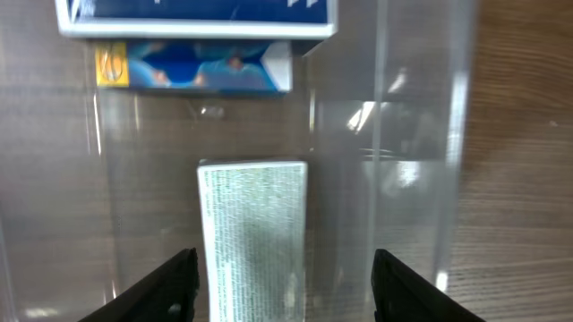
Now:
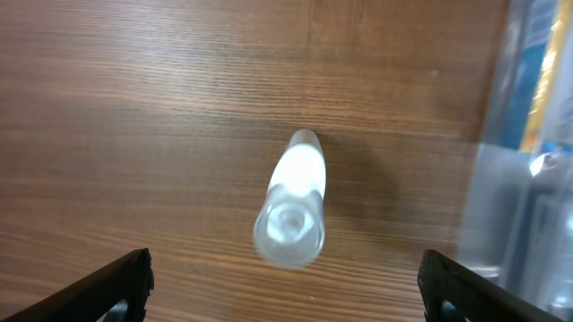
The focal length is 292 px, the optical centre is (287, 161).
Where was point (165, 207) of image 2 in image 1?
out of view
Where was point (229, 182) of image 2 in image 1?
out of view
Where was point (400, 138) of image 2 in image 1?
out of view
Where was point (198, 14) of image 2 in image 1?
out of view
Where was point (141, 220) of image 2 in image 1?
out of view
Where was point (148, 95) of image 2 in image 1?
out of view
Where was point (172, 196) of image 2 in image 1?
out of view
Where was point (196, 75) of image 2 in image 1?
out of view
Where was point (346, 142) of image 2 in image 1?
out of view
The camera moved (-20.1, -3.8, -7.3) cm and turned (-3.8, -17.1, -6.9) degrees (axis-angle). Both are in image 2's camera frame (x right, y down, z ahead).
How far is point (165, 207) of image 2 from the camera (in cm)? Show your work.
In image 1: out of view, so can't triangulate
Depth by eye ≈ 27.8 cm
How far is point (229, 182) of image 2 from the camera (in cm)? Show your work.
In image 1: out of view, so can't triangulate
Depth by eye ≈ 26.6 cm
